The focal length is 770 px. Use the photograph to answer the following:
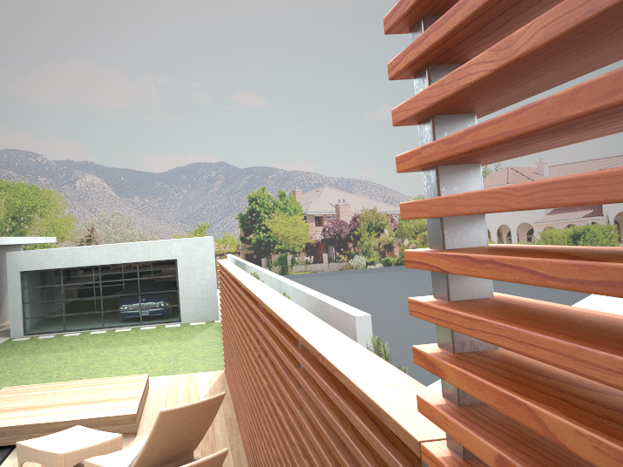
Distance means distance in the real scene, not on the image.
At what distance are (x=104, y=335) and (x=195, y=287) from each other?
347cm

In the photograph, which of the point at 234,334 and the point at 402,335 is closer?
the point at 234,334

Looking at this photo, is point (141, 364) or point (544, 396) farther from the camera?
point (141, 364)

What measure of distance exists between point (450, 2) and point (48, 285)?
1009 inches

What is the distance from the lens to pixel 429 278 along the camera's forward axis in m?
43.7

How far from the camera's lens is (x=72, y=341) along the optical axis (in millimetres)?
22607

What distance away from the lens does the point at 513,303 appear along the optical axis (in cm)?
120

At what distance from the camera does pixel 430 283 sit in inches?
1581

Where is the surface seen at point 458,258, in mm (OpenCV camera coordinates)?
(211, 35, 1126)

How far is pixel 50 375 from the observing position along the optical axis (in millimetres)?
16645

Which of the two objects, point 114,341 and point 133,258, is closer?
point 114,341

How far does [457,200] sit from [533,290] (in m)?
33.2

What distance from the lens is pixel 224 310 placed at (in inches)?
410

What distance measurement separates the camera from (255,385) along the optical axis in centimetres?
552

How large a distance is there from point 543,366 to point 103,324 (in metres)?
25.5

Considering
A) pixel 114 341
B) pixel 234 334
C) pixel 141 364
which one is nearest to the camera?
pixel 234 334

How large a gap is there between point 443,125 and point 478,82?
295mm

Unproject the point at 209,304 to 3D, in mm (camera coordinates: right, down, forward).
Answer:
(-3420, 2366, 25839)

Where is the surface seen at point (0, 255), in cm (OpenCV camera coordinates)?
(-1234, 89, 3005)

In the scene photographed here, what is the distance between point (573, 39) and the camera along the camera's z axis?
0.80 meters

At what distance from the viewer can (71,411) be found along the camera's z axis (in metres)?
8.87

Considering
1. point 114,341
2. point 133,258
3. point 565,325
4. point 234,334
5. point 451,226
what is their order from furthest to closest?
point 133,258, point 114,341, point 234,334, point 451,226, point 565,325

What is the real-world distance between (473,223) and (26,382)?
16325 mm
